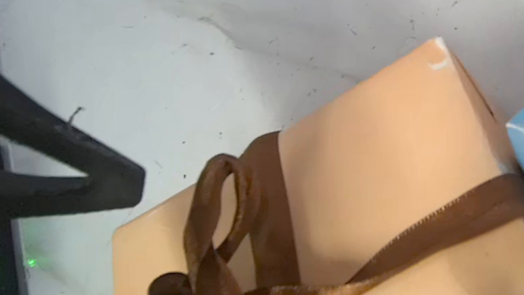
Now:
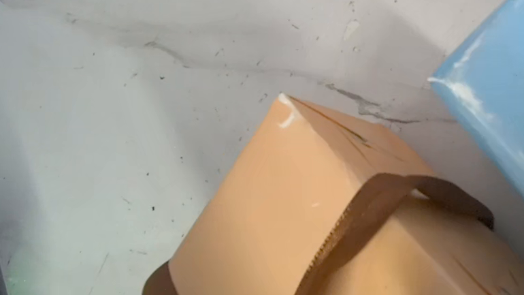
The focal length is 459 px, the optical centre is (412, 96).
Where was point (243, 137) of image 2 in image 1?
[285, 126]
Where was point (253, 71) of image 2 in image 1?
[305, 65]
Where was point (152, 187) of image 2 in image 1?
[186, 155]
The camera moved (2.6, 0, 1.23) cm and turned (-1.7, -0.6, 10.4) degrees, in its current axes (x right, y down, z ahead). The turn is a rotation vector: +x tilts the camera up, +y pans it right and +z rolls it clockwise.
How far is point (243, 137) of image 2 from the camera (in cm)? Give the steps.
Match in image 1: (285, 126)
Lens distortion: small
Corrected for the turn = (285, 126) rotated by (1.7, 0.6, -10.4) degrees = (297, 134)
Disparity in x = 297 − 243 = 54 px
Pixels from centre = 297 − 412 = -115 px
Depth = (focal length × move right − pixels from centre × move ahead) ÷ disparity = (459 × 2.6 − (-115) × 1.23) ÷ 54 = (1193.4 − (-141.45)) ÷ 54 = 1334.85 ÷ 54 = 24.7 cm
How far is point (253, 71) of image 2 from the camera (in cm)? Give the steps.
Match in image 1: (305, 65)
Lens distortion: small
Corrected for the turn = (305, 65) rotated by (1.7, 0.6, -10.4) degrees = (305, 71)
Disparity in x = 305 − 253 = 52 px
Pixels from centre = 305 − 412 = -107 px
Depth = (focal length × move right − pixels from centre × move ahead) ÷ disparity = (459 × 2.6 − (-107) × 1.23) ÷ 52 = (1193.4 − (-131.61)) ÷ 52 = 1325.01 ÷ 52 = 25.5 cm
